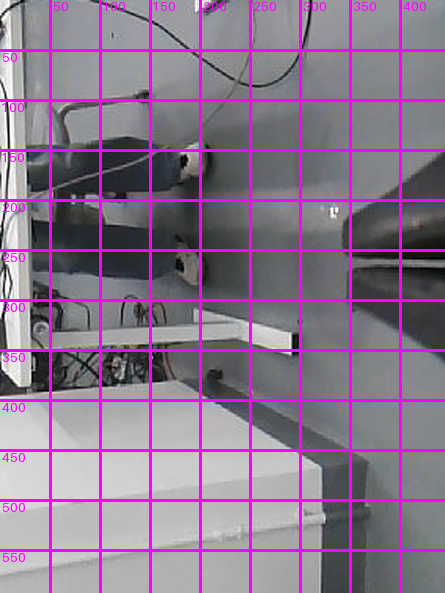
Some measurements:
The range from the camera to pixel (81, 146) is 2.5m.
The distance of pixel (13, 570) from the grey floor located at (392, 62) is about 1.3m.
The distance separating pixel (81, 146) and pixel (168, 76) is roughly 0.6m.
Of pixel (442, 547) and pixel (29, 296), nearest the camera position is pixel (442, 547).
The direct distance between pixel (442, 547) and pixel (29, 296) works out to 1.0m.
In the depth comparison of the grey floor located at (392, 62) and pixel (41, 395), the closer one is the grey floor located at (392, 62).
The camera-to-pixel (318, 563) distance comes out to 1.8m.
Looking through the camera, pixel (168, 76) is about 2.9m away.
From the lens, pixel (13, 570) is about 1.5m away.
